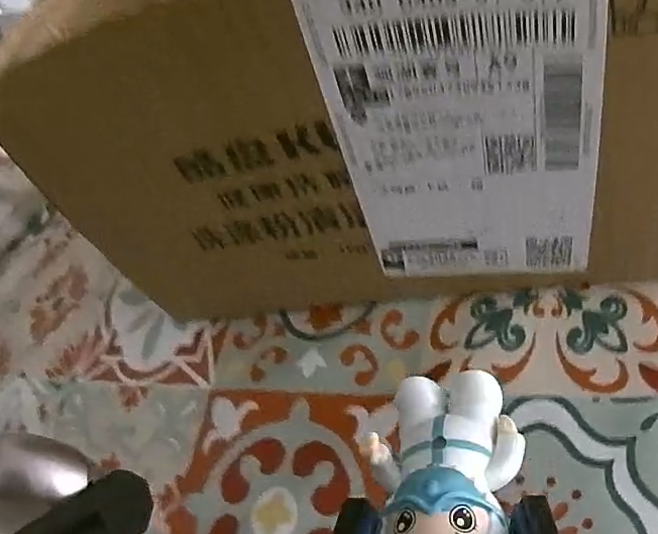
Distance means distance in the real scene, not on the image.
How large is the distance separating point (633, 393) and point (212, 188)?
16.0cm

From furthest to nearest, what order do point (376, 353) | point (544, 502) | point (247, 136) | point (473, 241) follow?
point (376, 353) → point (473, 241) → point (247, 136) → point (544, 502)

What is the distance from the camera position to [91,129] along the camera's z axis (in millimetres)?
192

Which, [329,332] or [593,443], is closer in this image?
[593,443]

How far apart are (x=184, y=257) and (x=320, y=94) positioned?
10.4cm

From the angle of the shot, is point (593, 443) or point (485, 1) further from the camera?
point (593, 443)

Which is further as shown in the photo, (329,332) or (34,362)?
(34,362)

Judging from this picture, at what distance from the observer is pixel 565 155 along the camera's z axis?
0.562 ft

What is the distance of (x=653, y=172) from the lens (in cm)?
16.8

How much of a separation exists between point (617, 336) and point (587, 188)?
0.202 feet

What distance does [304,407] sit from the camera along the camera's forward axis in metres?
0.241

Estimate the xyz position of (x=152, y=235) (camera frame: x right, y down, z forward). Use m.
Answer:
(-0.069, -0.013, 0.237)

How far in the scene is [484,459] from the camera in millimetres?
114

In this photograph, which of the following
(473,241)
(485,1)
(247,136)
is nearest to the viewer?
(485,1)

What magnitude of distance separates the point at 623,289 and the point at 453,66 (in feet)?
0.384

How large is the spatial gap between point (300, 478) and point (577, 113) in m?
0.158

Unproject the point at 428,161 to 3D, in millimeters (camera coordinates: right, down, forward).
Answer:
(29, -32, 184)

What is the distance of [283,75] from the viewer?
166mm

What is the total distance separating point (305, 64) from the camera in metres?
0.161

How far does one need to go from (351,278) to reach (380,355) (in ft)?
0.107

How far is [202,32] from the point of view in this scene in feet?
0.514

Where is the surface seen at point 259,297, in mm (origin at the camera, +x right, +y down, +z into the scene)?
(-29, 12, 263)

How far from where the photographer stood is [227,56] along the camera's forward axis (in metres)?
0.163
